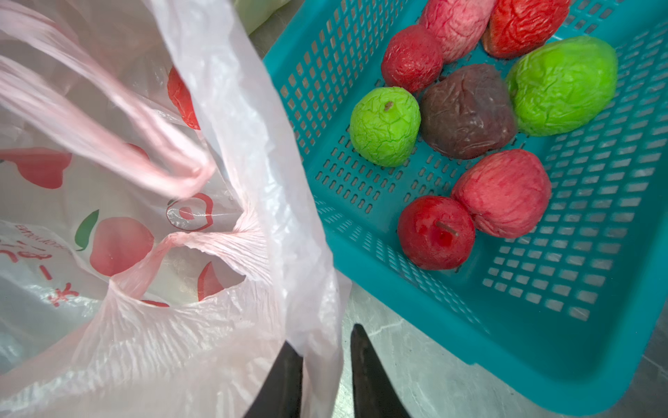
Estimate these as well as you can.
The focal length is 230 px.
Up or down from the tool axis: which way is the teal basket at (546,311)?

down

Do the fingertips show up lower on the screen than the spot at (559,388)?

no

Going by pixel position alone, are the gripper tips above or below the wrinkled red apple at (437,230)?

below

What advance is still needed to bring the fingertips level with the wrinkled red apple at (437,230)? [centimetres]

10.5 centimetres

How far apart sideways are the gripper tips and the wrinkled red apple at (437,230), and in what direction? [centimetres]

right: 9.0 centimetres

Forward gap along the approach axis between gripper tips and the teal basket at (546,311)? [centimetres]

4.9 centimetres

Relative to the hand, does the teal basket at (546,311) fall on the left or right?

right

